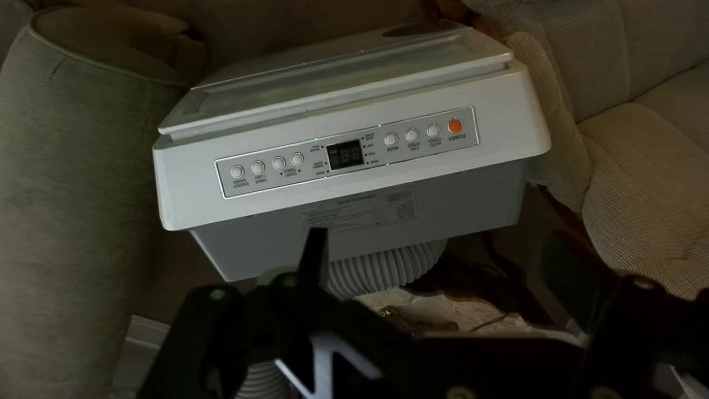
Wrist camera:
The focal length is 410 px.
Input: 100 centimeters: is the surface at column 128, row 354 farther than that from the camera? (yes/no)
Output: yes
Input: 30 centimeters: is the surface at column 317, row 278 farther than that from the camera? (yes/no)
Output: no
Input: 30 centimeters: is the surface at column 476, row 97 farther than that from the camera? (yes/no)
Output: yes
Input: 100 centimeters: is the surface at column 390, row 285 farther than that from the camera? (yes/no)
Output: no
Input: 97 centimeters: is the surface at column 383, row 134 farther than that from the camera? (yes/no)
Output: no
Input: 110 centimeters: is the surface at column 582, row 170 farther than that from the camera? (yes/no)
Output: no
